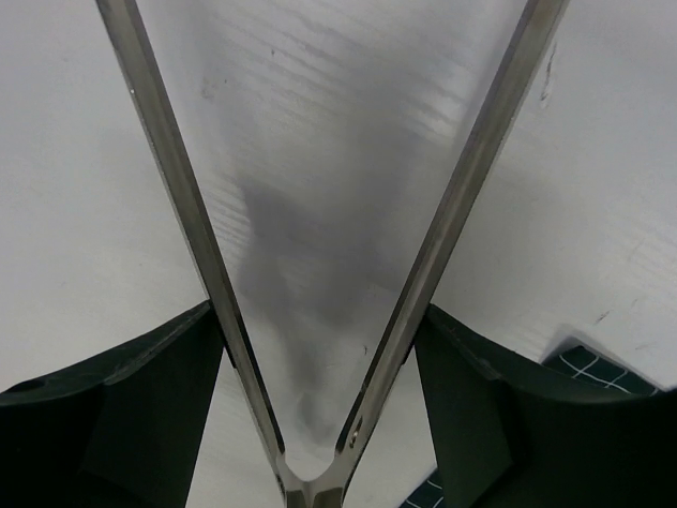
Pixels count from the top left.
Prompt: Find the distance between pixel <622, 379> and the camera. Measure in millimeters. Leave out the unit.
Response: 159

Prompt: Find the distance between pixel <162, 192> and the camera. Measure in millimeters. Leave out the unit.
Response: 150

Prompt: Find the distance between pixel <304, 400> and the camera. Measure in millimeters. Leave out the unit.
Response: 178

Prompt: Find the distance between pixel <121, 242> and the camera. Measure in millimeters. Leave out the unit.
Response: 159

